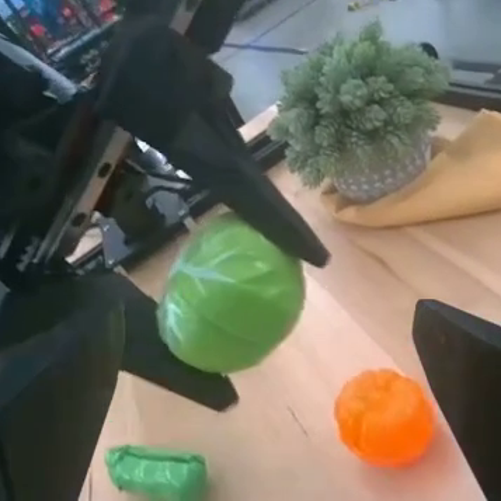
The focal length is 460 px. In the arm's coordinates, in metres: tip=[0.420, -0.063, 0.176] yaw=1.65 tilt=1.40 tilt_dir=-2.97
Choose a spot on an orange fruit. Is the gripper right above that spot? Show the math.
Orange fruit: pixel (383, 409)
Going straight down, the gripper lands: below the image
Gap right in the image ≈ -0.004 m
Gap up in the image ≈ 0.076 m
Image right, in the arm's axes = (cos(yaw), sin(yaw)) = (cos(1.65), sin(1.65)) = (-0.079, 0.997)
Image up, in the arm's axes = (-sin(yaw), cos(yaw)) = (-0.997, -0.079)
Move = gap right × image right + gap up × image up = -0.004 × (-0.079, 0.997) + 0.076 × (-0.997, -0.079) = (-0.075, -0.010) m
Target = tip + move = (0.420, -0.063) + (-0.075, -0.010) = (0.345, -0.073) m
Length of the move = √((-0.075)² + (-0.010)²) = 0.076 m
Lined up (within 0.02 m)? 0.076 ≥ 0.02, so no
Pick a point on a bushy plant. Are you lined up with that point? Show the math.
Bushy plant: pixel (355, 117)
Going straight down, the gripper lands: below the image
Gap right in the image ≈ 0.058 m
Gap up in the image ≈ 0.262 m
Image right, in the arm's axes = (cos(yaw), sin(yaw)) = (cos(1.65), sin(1.65)) = (-0.079, 0.997)
Image up, in the arm's axes = (-sin(yaw), cos(yaw)) = (-0.997, -0.079)
Move = gap right × image right + gap up × image up = 0.058 × (-0.079, 0.997) + 0.262 × (-0.997, -0.079) = (-0.266, 0.037) m
Target = tip + move = (0.420, -0.063) + (-0.266, 0.037) = (0.154, -0.026) m
Length of the move = √((-0.266)² + 0.037²) = 0.269 m
Lined up (within 0.02 m)? 0.269 ≥ 0.02, so no
